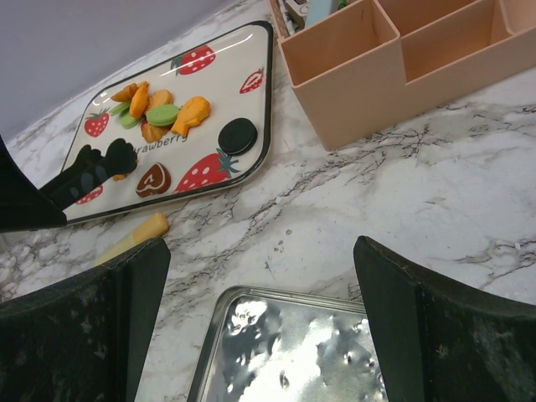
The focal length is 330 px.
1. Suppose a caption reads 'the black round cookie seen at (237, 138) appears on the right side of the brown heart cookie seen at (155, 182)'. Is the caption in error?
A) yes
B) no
B
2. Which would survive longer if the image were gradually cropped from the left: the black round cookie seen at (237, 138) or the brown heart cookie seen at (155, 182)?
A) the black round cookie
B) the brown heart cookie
A
